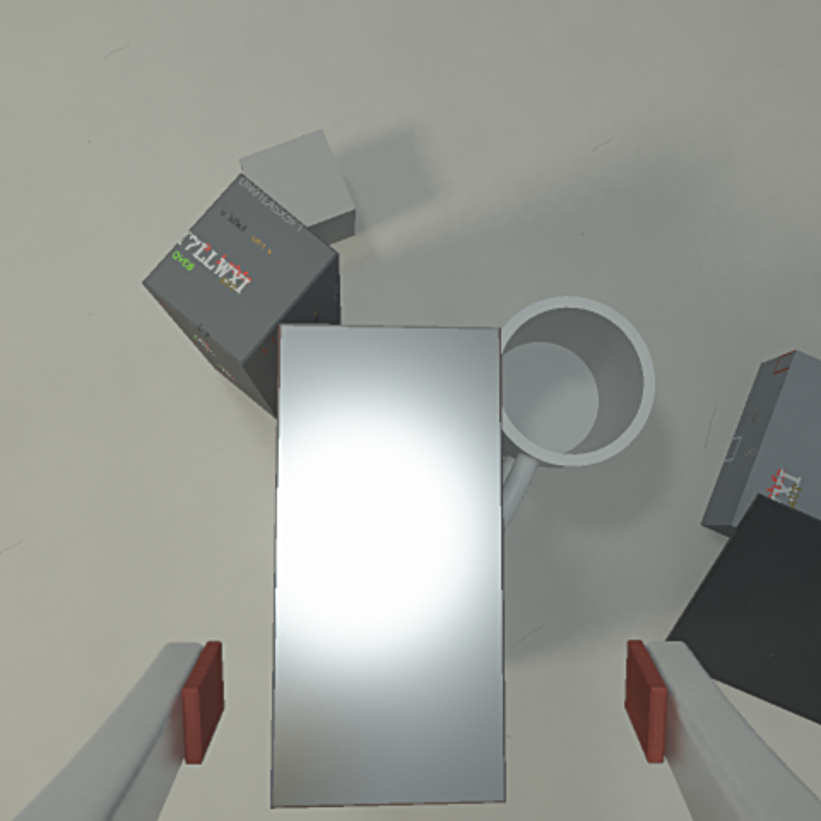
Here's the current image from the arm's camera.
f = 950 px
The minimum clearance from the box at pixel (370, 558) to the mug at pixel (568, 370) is 12 mm.
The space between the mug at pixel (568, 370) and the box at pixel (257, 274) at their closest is 61 mm.
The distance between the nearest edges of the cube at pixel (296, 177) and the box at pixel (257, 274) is 15 mm.
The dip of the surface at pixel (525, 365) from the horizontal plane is 0 deg.
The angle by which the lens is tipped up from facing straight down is 8 deg.
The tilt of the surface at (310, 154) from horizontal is 0 deg.
